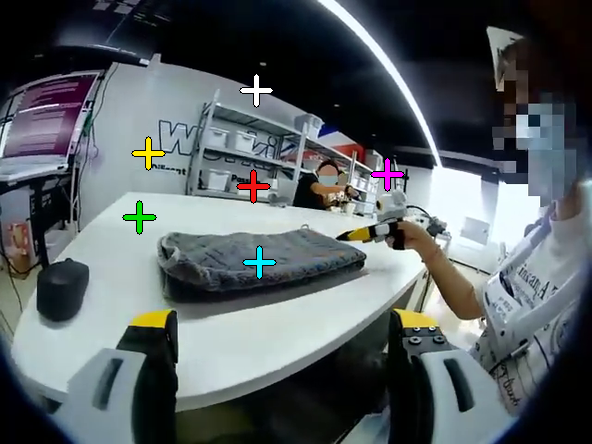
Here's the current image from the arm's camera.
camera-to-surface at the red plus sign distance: 2.67 meters
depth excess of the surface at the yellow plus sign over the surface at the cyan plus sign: 1.72 meters
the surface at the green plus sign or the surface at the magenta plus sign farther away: The surface at the magenta plus sign
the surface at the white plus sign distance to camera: 2.78 meters
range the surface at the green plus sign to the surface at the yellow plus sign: 2.33 meters
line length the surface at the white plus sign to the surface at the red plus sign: 1.77 meters
